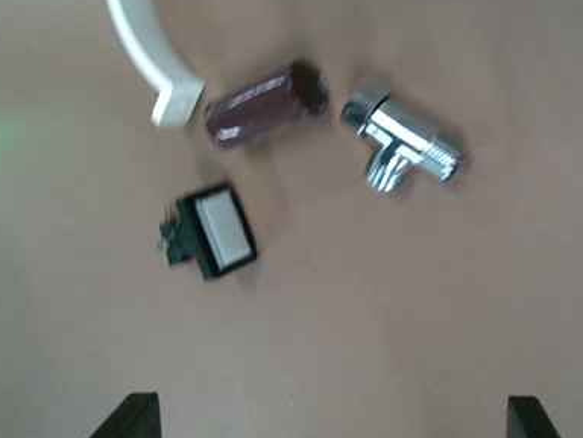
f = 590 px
[request] After the wrist spins the camera 360 degrees about its viewing axis, where does the chrome fitting appear, right or left?
[reply] Right.
[request] To have a horizontal scan of the image reach the brown block located at (263, 107) only after the chrome fitting, should it begin at the left or right edge?
[reply] Right.
[request] Which of the brown block located at (263, 107) or the black white-faced button located at (217, 230) sits with a smaller gap to the image's upper border?
[reply] The brown block.
